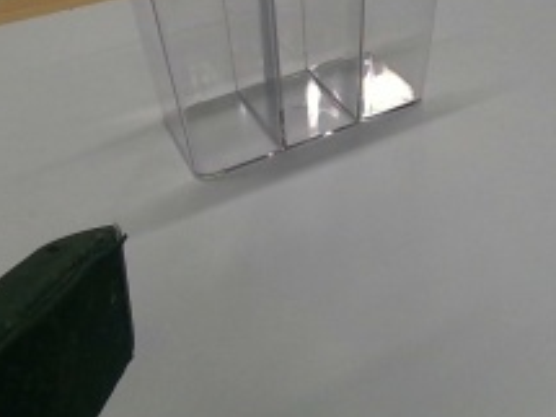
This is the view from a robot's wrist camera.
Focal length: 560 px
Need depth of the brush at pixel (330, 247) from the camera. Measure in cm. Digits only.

Not found

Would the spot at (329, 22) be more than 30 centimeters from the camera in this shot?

No

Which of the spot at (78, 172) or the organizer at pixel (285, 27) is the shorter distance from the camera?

organizer at pixel (285, 27)

